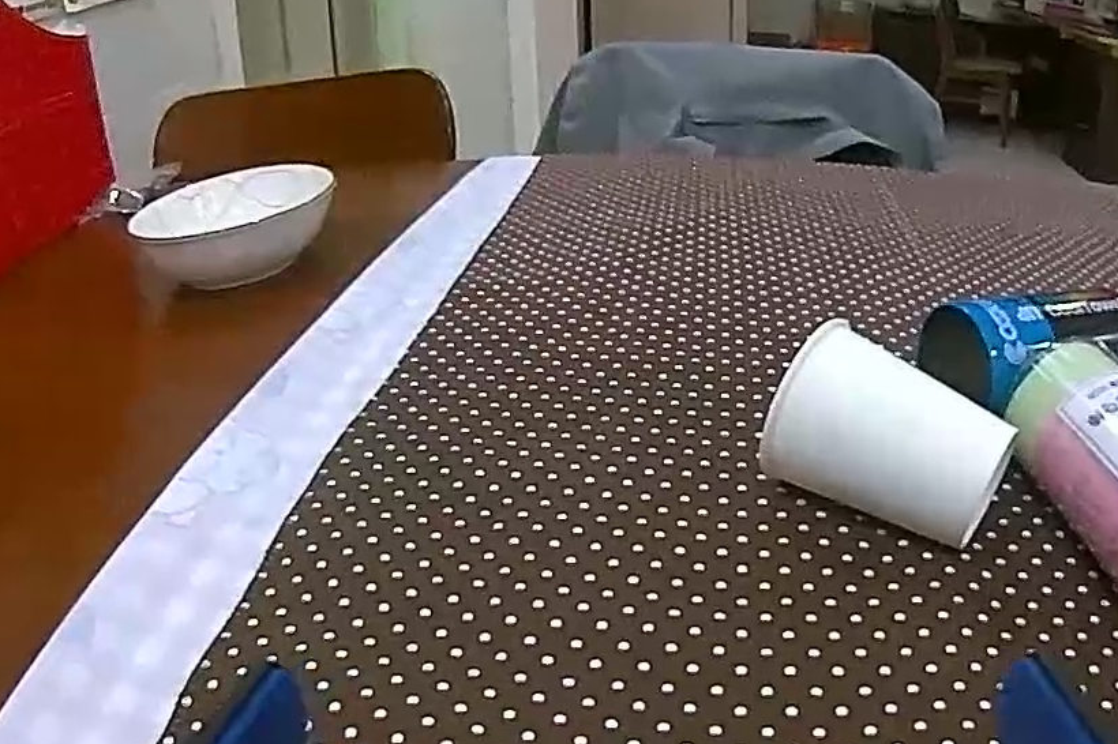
Suppose the white paper cup and a cup placed at the exact middle of the image trade positions. Which way does the white paper cup travel, left or right?

left

Hooking the white paper cup and towing it leftward across the picture would take it which way, away from the centre or toward the centre?

toward the centre

